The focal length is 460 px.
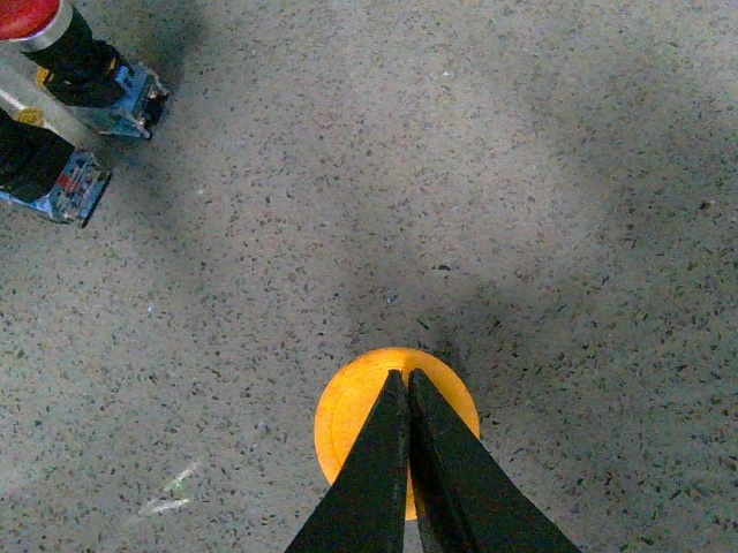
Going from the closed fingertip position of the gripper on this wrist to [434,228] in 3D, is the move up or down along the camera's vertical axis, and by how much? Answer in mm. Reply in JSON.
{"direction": "up", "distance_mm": 44}

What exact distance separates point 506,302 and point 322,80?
13.5 cm

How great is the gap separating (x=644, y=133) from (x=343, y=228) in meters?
0.123

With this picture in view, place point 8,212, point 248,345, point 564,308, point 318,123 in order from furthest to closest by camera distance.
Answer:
1. point 8,212
2. point 318,123
3. point 248,345
4. point 564,308

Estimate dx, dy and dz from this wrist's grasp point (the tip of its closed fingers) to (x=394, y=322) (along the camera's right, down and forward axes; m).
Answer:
(0.002, -0.007, 0.078)

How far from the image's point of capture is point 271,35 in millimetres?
232

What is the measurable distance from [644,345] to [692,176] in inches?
2.60

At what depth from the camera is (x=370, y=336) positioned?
7.02 inches

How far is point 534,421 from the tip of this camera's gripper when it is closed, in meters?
0.077

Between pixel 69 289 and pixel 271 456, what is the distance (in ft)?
0.413

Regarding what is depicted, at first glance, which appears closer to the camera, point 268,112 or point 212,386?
point 212,386

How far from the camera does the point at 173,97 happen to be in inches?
9.20

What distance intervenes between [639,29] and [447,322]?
14.7cm

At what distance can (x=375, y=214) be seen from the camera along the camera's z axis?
7.56 inches

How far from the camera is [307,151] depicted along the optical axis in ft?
0.681

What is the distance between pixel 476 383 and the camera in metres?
0.164

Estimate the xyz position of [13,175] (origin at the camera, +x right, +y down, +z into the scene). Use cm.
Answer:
(-15.2, -4.6, 19.4)

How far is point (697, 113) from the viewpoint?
6.77 inches

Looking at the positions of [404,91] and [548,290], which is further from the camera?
[404,91]

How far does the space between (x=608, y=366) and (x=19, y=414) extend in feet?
0.785

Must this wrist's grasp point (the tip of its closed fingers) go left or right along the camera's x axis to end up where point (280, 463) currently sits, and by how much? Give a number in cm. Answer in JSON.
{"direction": "left", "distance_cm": 4.1}

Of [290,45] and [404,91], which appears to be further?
[290,45]

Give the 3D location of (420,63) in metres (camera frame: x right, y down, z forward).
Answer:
(0.023, -0.100, 0.209)

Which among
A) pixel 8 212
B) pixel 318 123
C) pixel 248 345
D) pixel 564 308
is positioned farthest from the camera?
pixel 8 212

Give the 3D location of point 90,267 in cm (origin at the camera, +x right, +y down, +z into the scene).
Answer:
(-13.0, -0.7, 21.2)

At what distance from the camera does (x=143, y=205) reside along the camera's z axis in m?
0.216

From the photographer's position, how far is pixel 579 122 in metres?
0.183
